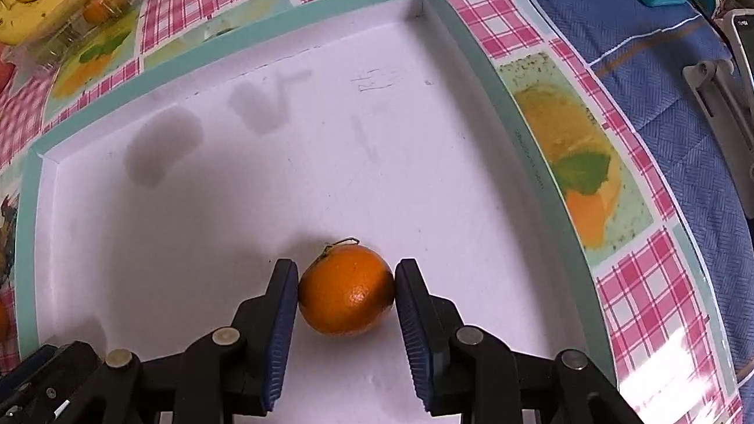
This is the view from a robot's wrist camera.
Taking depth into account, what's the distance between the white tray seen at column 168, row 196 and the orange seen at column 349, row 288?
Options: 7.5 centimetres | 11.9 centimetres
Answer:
11.9 centimetres
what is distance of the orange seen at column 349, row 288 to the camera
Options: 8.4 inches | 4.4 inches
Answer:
4.4 inches
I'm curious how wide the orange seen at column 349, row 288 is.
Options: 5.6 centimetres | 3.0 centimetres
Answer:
3.0 centimetres
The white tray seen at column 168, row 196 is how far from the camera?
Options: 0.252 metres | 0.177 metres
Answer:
0.177 metres
